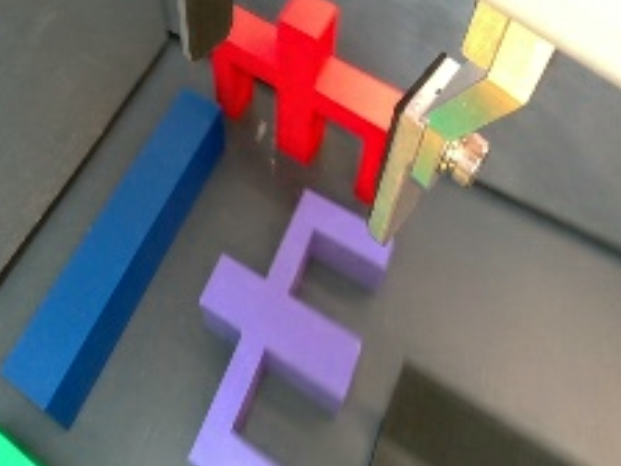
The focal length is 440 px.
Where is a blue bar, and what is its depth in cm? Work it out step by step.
Location: (70, 339)
Opposite edges: (87, 235), (154, 273)
Span in pixels = √((154 - 87)² + (273 - 235)²) = 77 px
Real span ≈ 5.0 cm
Distance from the camera = focal length · real span / span in pixels = 440 · 5.0 / 77 = 28.6 cm
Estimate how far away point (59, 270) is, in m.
0.325
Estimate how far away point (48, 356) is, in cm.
25.8
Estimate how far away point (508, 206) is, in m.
0.341
